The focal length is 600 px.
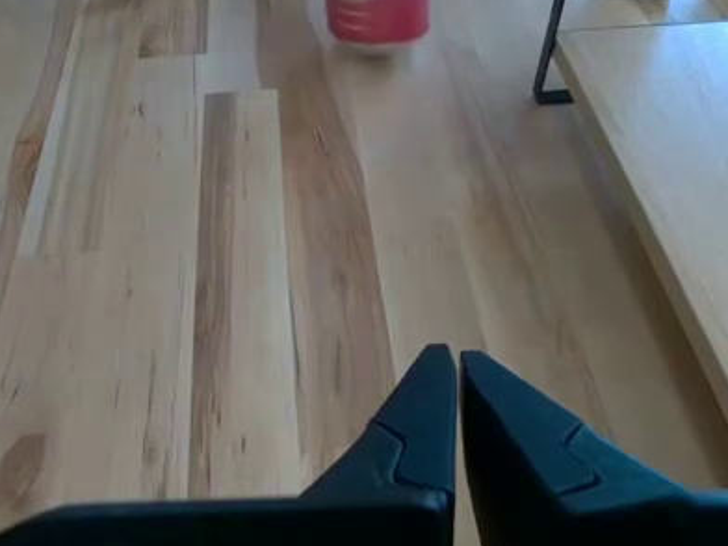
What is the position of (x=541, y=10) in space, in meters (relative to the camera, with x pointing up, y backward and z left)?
(0.192, -0.428, -0.130)

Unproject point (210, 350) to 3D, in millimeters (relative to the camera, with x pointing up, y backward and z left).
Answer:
(-35, -278, 68)

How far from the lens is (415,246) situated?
1.014 feet

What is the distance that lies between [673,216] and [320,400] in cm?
17.7

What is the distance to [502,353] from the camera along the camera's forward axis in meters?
0.273

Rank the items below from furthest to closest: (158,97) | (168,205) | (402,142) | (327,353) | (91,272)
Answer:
(158,97) > (402,142) > (168,205) > (91,272) > (327,353)

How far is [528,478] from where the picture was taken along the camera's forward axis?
6.4 cm

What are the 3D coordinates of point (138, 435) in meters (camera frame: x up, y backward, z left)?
(-0.067, -0.256, 0.092)

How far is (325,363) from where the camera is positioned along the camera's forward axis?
0.897 feet

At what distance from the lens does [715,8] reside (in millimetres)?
427

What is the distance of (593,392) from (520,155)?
0.149 meters

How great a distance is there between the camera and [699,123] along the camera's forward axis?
0.294 metres

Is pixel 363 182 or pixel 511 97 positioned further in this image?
pixel 511 97

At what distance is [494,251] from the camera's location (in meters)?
0.307

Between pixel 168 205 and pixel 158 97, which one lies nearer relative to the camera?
pixel 168 205

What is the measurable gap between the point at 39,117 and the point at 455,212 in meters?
0.251

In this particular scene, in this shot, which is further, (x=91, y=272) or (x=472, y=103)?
(x=472, y=103)

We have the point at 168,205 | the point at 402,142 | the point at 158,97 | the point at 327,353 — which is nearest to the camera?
the point at 327,353

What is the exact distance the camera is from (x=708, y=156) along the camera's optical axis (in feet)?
0.920

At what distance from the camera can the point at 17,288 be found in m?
0.299

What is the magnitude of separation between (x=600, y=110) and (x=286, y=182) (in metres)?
0.171

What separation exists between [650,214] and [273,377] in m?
0.183

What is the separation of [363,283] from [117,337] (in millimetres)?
115
